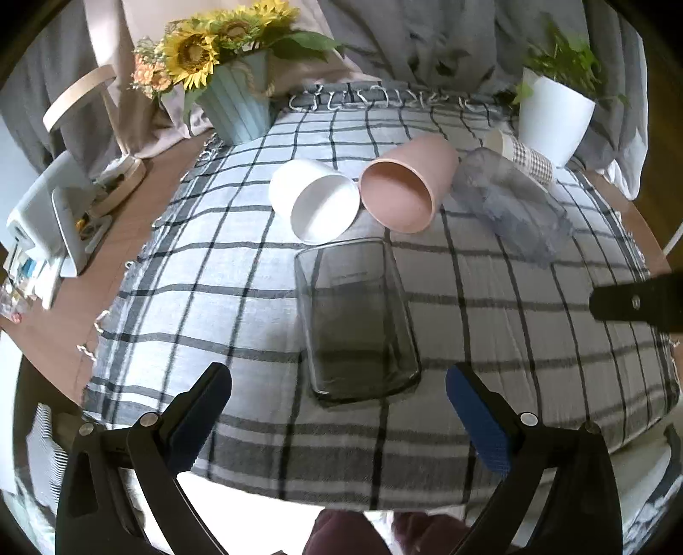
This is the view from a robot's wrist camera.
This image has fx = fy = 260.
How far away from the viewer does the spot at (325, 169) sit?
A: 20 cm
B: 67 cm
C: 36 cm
A
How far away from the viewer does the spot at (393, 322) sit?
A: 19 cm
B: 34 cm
A
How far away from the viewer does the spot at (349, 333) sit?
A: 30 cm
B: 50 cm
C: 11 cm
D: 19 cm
D
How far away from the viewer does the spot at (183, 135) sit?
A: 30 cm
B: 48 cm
B
